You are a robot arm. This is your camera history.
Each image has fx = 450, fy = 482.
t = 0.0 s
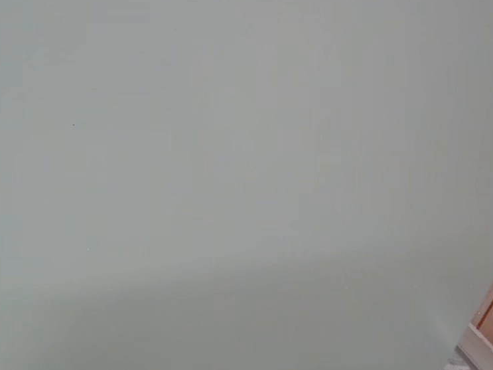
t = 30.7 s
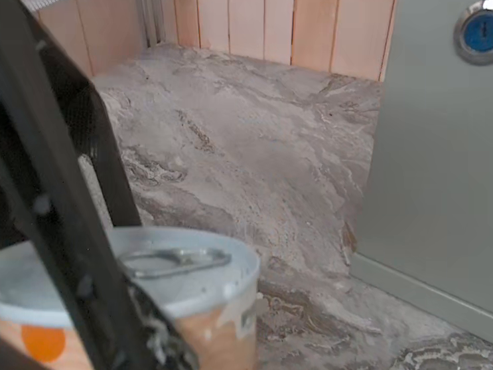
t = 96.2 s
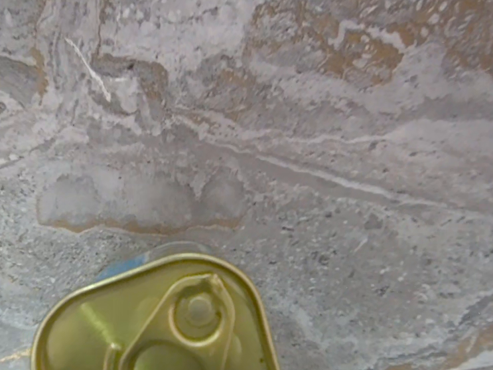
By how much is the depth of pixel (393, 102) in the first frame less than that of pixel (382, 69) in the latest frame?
2.3 centimeters
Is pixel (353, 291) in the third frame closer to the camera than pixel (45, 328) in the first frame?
no
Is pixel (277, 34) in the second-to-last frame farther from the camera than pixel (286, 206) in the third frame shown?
yes
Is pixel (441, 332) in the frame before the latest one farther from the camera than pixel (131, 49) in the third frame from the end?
yes
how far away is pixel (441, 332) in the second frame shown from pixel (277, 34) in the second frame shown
roughly 52.3 centimeters
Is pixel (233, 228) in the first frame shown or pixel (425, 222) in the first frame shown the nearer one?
pixel (233, 228) in the first frame shown
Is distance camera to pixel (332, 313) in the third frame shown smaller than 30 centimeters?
yes
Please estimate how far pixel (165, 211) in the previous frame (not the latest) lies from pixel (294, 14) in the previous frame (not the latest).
roughly 39.9 centimeters
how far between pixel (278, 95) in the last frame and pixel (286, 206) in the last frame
roughly 3.4 centimeters
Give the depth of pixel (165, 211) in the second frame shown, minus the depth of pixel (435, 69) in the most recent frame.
26.8 centimeters
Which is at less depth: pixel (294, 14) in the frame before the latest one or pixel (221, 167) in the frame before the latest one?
pixel (221, 167) in the frame before the latest one
